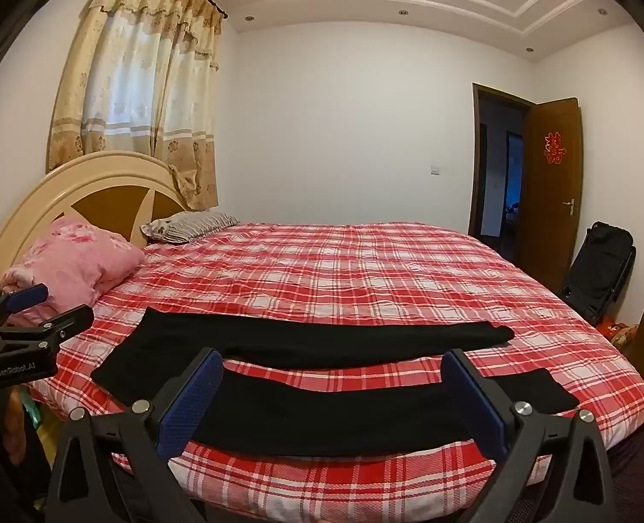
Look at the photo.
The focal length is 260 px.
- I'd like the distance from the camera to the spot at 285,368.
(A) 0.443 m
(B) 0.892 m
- A
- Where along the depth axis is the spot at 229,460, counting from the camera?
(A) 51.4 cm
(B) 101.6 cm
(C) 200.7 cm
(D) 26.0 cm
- D
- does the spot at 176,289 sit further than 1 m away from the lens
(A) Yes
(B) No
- B
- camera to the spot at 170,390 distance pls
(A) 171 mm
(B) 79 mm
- B
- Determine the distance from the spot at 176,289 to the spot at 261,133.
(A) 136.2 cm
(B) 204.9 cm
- B
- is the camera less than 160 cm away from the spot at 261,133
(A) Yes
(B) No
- B
